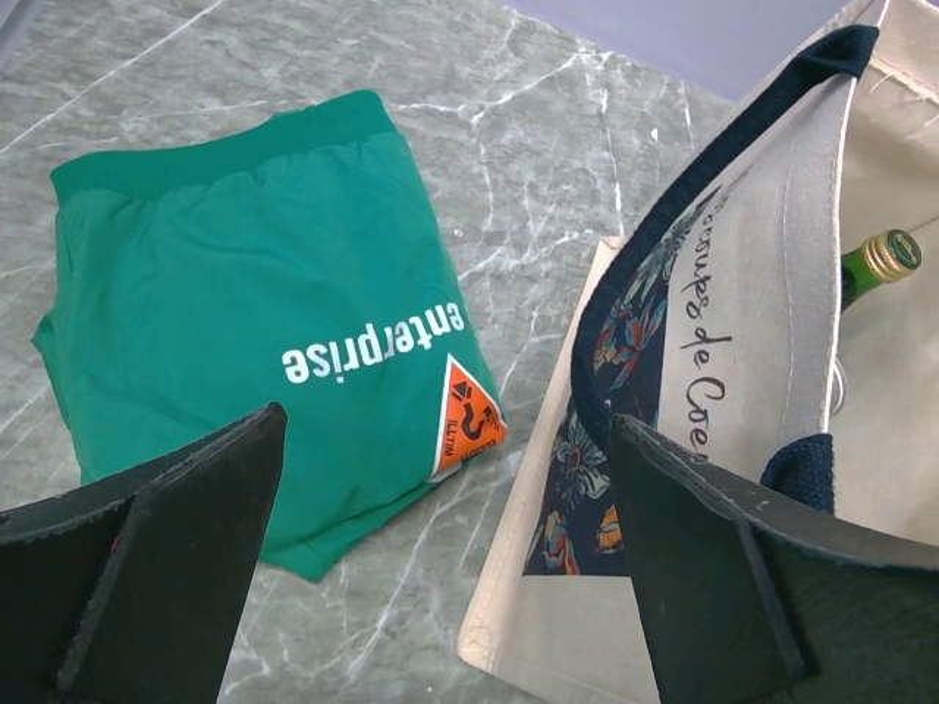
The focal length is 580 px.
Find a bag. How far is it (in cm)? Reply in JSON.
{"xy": [261, 264], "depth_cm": 33.4}
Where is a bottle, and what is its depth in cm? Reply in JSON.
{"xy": [888, 255], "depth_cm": 31.4}
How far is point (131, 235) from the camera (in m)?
0.331
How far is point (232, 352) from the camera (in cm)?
31.5
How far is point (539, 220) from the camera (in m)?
0.479
